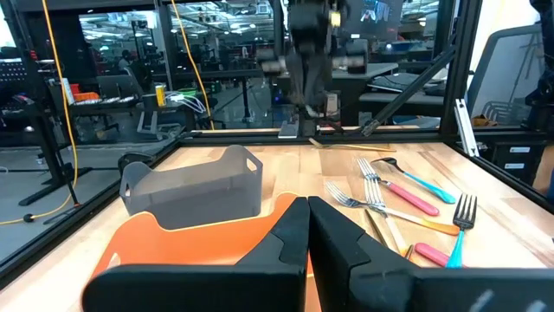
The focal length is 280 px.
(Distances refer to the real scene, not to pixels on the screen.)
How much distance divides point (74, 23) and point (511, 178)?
466.0 centimetres

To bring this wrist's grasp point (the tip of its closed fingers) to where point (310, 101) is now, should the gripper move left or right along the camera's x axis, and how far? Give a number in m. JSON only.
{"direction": "right", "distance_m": 0.038}

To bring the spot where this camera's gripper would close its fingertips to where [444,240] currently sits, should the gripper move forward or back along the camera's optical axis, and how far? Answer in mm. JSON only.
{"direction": "forward", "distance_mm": 259}

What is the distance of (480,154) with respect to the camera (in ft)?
2.413

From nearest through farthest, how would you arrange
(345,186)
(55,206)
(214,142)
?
(345,186)
(214,142)
(55,206)

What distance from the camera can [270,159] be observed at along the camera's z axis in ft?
2.214

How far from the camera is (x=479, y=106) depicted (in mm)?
1132

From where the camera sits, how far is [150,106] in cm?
217.9

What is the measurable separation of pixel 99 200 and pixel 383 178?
0.521m

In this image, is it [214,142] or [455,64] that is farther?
[214,142]

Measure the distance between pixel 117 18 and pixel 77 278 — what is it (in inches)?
164.81

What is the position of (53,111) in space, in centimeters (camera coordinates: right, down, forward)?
(-175.6, -36.8, 214.9)

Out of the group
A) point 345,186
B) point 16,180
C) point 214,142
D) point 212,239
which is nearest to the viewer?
point 212,239

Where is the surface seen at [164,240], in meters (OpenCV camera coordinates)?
(-0.131, 0.093, 0.316)

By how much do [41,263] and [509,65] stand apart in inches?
58.38

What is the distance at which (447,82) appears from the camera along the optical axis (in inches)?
27.35

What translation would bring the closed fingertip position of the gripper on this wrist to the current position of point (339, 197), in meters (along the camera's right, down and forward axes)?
(0.093, 0.047, 0.373)

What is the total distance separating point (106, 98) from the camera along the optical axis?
2423mm

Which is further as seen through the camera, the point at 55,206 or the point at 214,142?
the point at 55,206

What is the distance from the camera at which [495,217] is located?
409 mm

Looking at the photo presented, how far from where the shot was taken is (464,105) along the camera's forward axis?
0.687m

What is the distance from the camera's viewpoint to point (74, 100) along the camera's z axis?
235.1 centimetres

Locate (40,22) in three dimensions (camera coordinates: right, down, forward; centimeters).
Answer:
(-281.1, -159.4, 326.0)

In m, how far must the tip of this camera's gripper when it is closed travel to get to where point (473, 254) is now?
0.340

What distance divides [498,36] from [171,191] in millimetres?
1364

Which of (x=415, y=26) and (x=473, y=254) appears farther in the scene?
(x=415, y=26)

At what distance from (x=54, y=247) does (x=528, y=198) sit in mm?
739
